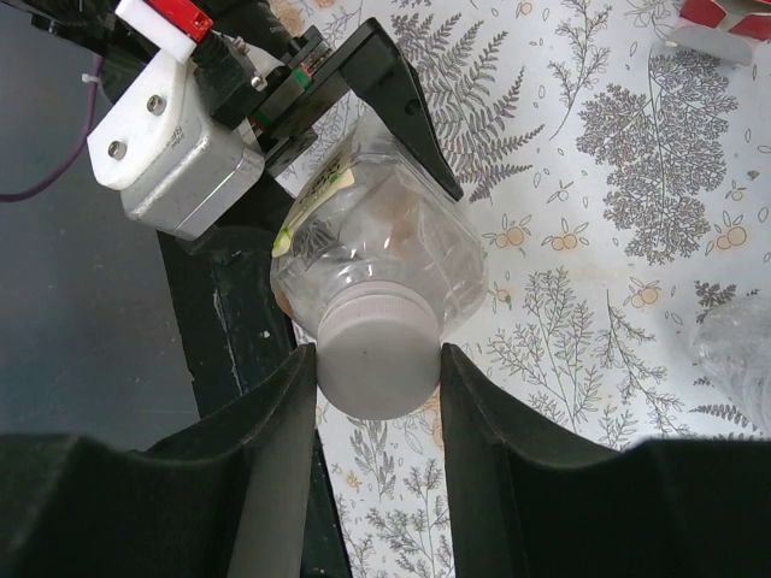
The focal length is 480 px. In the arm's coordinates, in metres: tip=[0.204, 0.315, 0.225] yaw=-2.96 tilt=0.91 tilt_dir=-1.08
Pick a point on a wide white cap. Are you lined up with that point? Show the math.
Wide white cap: at (375, 388)
Spot straight below the gripper: (381, 355)
Offset right in the image: about 0.001 m
Offset up in the image: about -0.008 m
Image right, in the arm's axes = (cos(yaw), sin(yaw)) = (cos(-2.96), sin(-2.96)) = (-0.984, -0.181)
Image up, in the arm's axes = (-sin(yaw), cos(yaw)) = (0.181, -0.984)
Move = offset right * image right + offset up * image up = 0.001 * (-0.984, -0.181) + (-0.008) * (0.181, -0.984) = (-0.002, 0.008) m
Target = tip + move = (0.204, 0.315) + (-0.002, 0.008) = (0.202, 0.323) m
Length of the move = sqrt((-0.002)^2 + 0.008^2) = 0.008 m
Lined up (within 0.02 m)? 0.008 < 0.02, so yes
